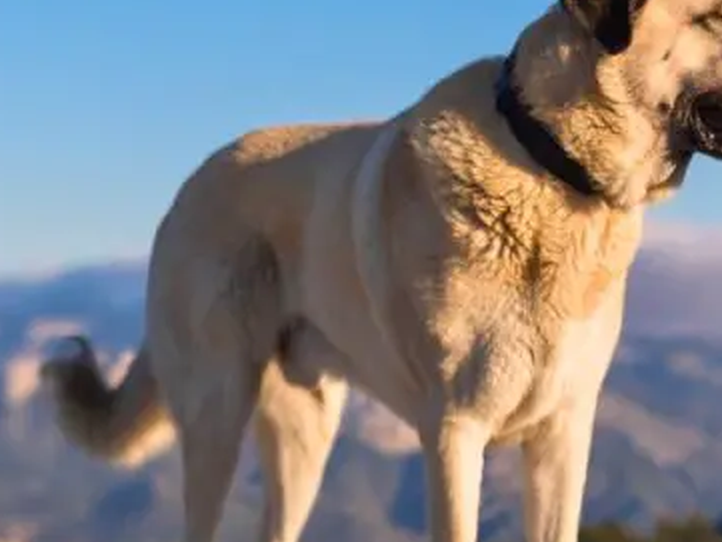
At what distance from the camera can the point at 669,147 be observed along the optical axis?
724 centimetres

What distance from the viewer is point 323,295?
8517 mm

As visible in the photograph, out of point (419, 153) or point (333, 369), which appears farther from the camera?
point (333, 369)

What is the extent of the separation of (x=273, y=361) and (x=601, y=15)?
2720 mm

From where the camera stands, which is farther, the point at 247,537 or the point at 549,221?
the point at 247,537

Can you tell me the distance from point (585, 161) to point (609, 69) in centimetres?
34

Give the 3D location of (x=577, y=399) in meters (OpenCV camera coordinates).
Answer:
(0.82, 0.49, 7.53)

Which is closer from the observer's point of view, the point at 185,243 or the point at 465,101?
the point at 465,101

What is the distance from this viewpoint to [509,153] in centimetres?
728

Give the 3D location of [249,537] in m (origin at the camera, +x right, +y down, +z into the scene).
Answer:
(-0.55, 1.32, 10.04)

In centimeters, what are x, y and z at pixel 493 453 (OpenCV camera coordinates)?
(52, 72, 784)

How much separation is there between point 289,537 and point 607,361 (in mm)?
2396

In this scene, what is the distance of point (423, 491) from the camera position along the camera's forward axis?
25.3 feet

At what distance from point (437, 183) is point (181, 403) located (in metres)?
2.52

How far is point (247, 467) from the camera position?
9870 mm

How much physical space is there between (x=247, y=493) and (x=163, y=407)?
0.84 m

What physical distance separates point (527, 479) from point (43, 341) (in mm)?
3698

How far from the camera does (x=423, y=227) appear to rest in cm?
743

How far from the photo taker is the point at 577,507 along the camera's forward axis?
7.69 m

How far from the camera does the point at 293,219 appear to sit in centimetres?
886

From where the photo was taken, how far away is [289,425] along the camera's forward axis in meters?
9.33
